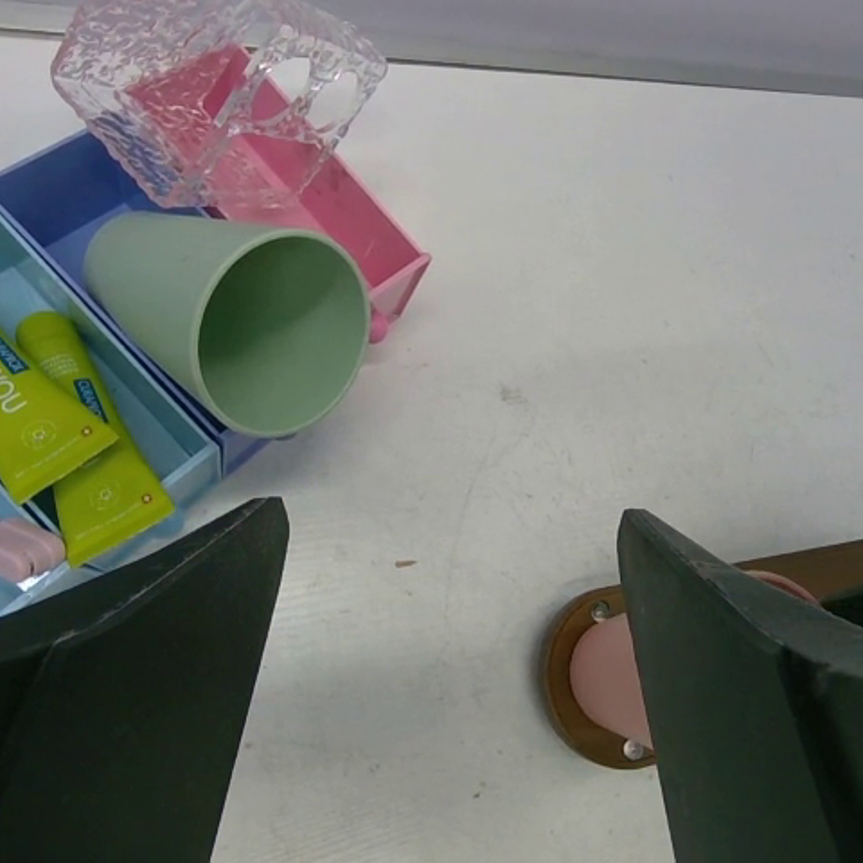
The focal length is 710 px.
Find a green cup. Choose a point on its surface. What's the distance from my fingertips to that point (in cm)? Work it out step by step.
Where the fingertips would meet: pixel (448, 521), depth ≈ 14.9 cm
Green cup: pixel (250, 313), depth ≈ 34.0 cm
Ahead = object depth - fingertip depth = 34.0 - 14.9 = 19.1 cm
Right of the fingertips ≈ -10.2 cm
Down from the fingertips ≈ -7.8 cm
Distance = √(ahead² + right² + down²) = √(19.1² + (-10.2)² + (-7.8)²) = 23.0 cm
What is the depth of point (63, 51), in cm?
30.9
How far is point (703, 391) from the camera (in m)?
0.511
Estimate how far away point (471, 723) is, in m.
0.396
